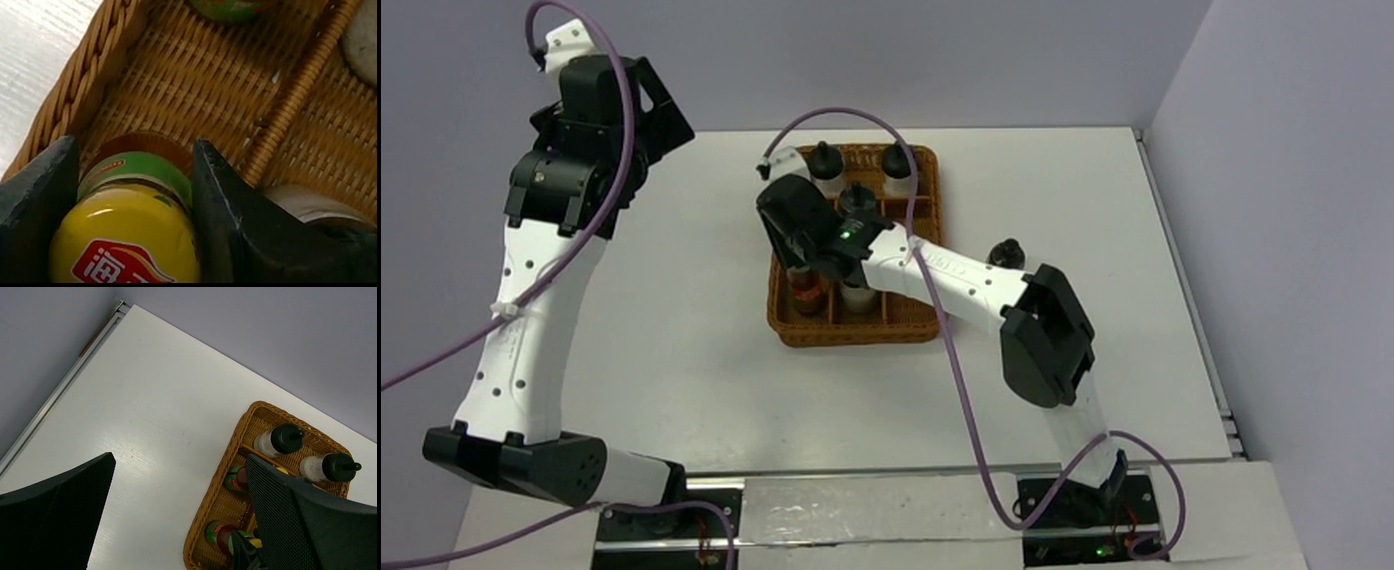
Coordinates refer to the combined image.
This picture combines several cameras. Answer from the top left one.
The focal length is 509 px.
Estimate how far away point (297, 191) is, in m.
0.256
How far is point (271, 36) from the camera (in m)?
0.294
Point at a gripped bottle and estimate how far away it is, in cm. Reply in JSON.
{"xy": [123, 278], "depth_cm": 10.5}
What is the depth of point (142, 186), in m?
0.120
